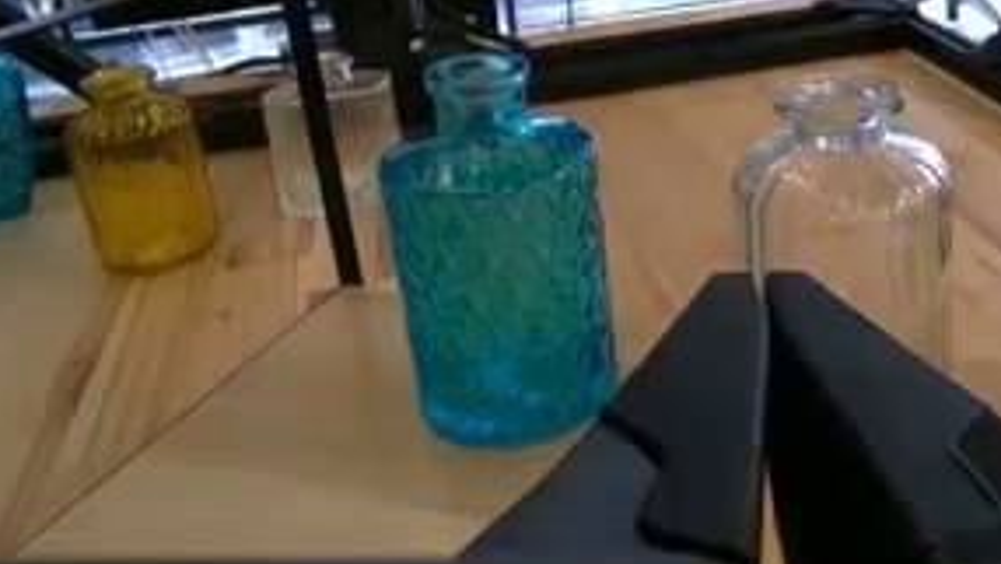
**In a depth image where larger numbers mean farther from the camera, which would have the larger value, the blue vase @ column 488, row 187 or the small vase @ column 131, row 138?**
the small vase

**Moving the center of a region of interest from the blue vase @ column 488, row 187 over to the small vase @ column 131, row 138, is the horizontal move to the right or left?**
left

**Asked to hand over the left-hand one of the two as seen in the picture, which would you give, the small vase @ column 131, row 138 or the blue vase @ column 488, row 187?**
the small vase

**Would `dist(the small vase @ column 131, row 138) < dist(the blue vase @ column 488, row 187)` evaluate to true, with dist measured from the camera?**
no

